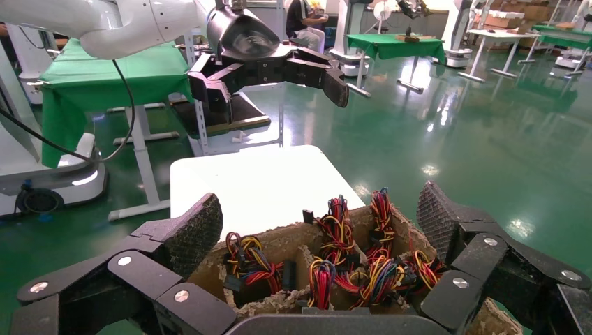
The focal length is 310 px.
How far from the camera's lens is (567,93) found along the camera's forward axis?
356.6cm

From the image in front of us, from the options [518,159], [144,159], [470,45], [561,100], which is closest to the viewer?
[144,159]

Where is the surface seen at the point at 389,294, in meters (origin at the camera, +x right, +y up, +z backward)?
(0.115, -0.155, -0.379)

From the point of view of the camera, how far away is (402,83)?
375.4cm

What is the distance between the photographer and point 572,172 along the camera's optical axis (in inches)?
86.22

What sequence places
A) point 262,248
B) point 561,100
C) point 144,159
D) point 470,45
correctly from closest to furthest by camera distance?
1. point 262,248
2. point 144,159
3. point 561,100
4. point 470,45

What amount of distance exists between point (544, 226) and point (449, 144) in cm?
96.2

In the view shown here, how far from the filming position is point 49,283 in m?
0.081

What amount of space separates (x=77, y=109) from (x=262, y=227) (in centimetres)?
118.2

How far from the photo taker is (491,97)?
11.292ft

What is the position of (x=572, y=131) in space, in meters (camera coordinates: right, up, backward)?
(2.491, 0.359, -2.742)

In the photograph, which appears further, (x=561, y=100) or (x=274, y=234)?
(x=561, y=100)

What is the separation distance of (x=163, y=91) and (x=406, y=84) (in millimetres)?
3119

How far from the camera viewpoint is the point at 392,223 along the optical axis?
513mm

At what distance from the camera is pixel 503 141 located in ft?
8.432

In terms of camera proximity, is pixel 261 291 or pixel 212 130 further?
pixel 212 130

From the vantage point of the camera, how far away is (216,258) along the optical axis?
424 millimetres

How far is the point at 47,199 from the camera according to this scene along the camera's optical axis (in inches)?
63.68

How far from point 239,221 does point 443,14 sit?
4982mm

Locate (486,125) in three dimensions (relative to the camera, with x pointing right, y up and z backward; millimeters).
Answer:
(1763, 421, -2824)

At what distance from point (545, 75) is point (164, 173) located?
16.328 feet

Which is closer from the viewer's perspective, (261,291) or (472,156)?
(261,291)

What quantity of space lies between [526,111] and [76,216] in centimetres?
395.9
